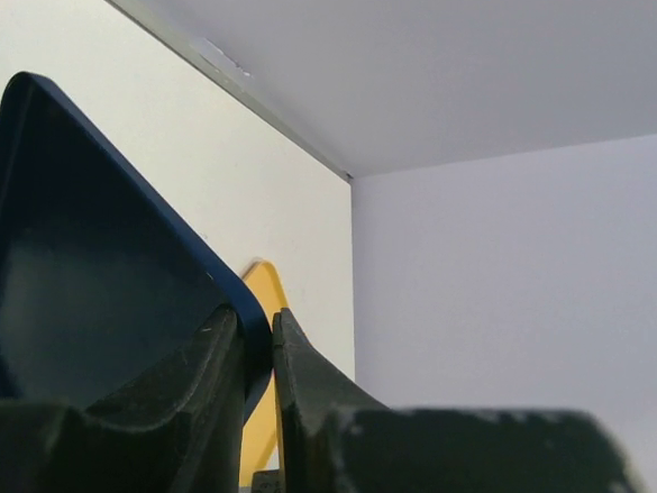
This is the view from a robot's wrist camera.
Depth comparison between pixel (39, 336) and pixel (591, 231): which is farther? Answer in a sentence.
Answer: That would be pixel (591, 231).
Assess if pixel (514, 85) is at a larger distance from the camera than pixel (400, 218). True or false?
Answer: false
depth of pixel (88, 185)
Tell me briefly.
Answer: Depth: 17.1 cm.
